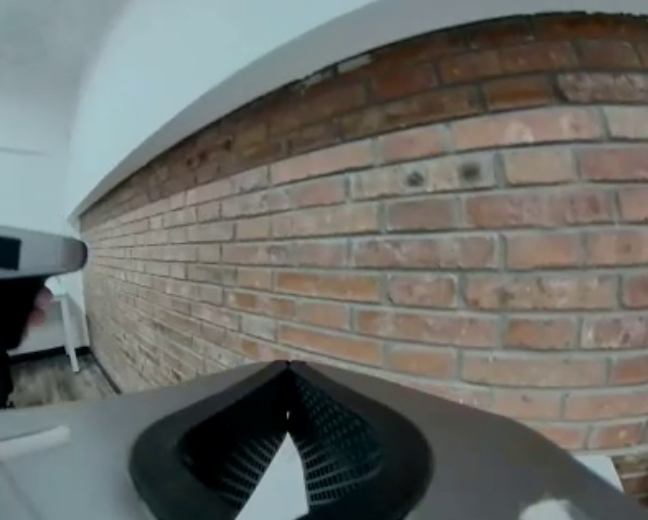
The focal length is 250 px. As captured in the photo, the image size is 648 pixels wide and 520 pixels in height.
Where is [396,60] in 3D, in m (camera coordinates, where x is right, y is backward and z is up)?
(0.137, -0.359, 0.346)

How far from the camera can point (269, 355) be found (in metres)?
0.555

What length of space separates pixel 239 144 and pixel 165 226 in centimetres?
45.0

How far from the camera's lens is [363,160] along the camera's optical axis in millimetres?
414

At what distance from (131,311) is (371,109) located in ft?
4.393

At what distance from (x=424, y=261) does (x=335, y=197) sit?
191 mm

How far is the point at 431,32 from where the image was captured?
12.61 inches

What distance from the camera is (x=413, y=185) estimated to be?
1.243ft

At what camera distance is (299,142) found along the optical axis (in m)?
0.473

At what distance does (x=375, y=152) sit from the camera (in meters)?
0.402

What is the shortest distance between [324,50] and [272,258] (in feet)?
1.345

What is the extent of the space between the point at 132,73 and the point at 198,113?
563 mm

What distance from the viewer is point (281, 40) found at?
30.5 centimetres

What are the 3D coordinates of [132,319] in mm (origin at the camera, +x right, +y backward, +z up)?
(-948, -1016, -313)

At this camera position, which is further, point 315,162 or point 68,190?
point 68,190

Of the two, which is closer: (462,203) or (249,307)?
(462,203)

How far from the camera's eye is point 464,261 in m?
0.352

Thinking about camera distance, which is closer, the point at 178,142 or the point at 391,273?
the point at 391,273

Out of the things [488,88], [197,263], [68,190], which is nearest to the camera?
[488,88]

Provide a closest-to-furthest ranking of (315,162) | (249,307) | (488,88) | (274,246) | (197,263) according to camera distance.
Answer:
(488,88) < (315,162) < (274,246) < (249,307) < (197,263)

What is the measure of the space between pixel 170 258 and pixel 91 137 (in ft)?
3.522

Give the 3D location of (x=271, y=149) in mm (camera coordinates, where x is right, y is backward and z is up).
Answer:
(-113, -509, 245)

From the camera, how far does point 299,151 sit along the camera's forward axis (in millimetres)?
475
